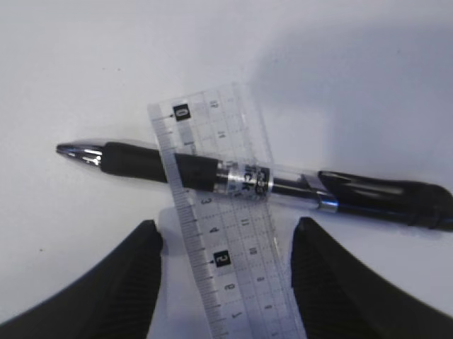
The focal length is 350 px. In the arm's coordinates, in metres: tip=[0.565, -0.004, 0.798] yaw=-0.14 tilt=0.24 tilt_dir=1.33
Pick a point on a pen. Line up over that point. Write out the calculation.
Pen: at (405, 201)
Going straight down, the gripper lands at: (224, 225)
Gap right in the picture ≈ 0.061 m
Gap up in the picture ≈ 0.011 m
Picture right, in the arm's axes = (cos(yaw), sin(yaw)) = (cos(-0.14), sin(-0.14)) = (0.990, -0.140)
Picture up, in the arm's axes = (-sin(yaw), cos(yaw)) = (0.140, 0.990)
Move = gap right * picture right + gap up * picture up = 0.061 * (0.990, -0.140) + 0.011 * (0.140, 0.990) = (0.062, 0.002) m
Target = tip + move = (0.565, -0.004) + (0.062, 0.002) = (0.627, -0.002) m
Length of the move = sqrt(0.062^2 + 0.002^2) = 0.062 m
Lined up before moving (within 0.02 m)? 0.062 >= 0.02, so no
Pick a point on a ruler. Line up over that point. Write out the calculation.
Ruler: at (230, 240)
Going straight down, the gripper lands at: (224, 225)
Gap right in the picture ≈ 0.003 m
Gap up in the picture ≈ -0.006 m
Picture right, in the arm's axes = (cos(yaw), sin(yaw)) = (cos(-0.14), sin(-0.14)) = (0.990, -0.140)
Picture up, in the arm's axes = (-sin(yaw), cos(yaw)) = (0.140, 0.990)
Move = gap right * picture right + gap up * picture up = 0.003 * (0.990, -0.140) + (-0.006) * (0.140, 0.990) = (0.002, -0.006) m
Target = tip + move = (0.565, -0.004) + (0.002, -0.006) = (0.567, -0.010) m
Length of the move = sqrt(0.002^2 + (-0.006)^2) = 0.006 m
Lined up before moving (within 0.02 m)? 0.006 < 0.02, so yes
